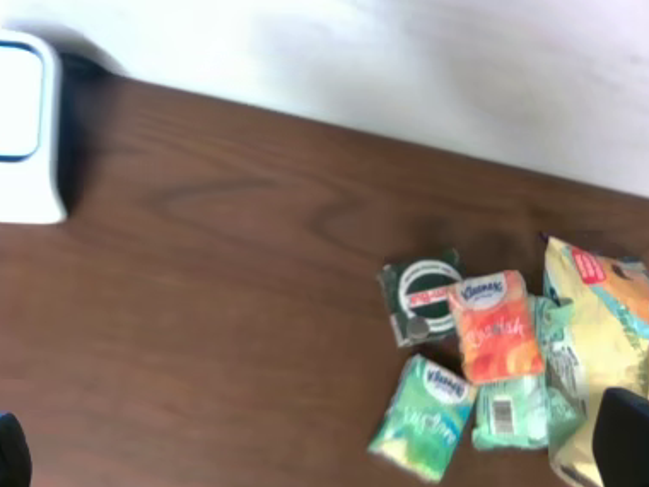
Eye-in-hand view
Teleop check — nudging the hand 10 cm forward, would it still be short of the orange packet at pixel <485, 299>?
yes
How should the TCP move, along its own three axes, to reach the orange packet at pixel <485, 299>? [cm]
right 13.2, down 12.7, forward 27.2
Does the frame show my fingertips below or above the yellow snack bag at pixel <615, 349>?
below
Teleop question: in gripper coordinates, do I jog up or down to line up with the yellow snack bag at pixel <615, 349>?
down
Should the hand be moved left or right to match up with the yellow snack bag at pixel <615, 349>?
right
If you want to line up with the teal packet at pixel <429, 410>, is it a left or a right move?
right
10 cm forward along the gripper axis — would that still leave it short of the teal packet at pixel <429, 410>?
yes
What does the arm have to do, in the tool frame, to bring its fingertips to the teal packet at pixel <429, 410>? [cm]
right 9.2, down 19.7, forward 23.8
